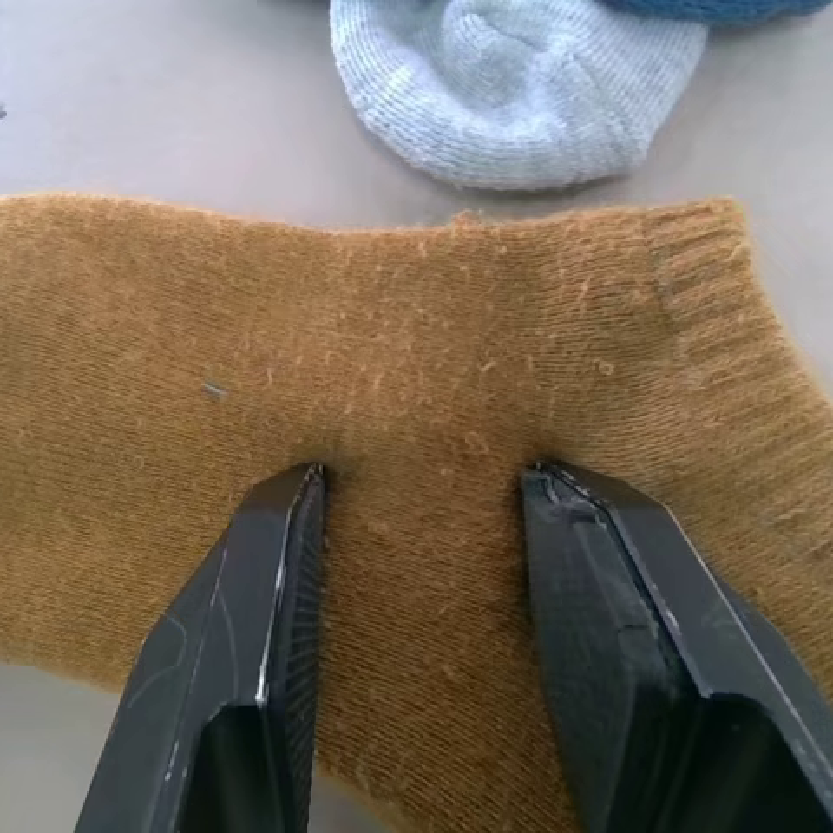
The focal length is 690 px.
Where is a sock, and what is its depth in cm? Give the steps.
Position in the image: (30, 460)
Edge pixels: (365, 798), (370, 232)
Apparent size = sqrt((370 - 365)^2 + (798 - 232)^2) = 566 px
True size: about 7.8 cm
Distance from the camera = focal length * true size / apparent size = 690 * 7.8 / 566 = 9.5 cm
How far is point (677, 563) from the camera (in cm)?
6.7
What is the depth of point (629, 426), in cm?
9.2
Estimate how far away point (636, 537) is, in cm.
7.2
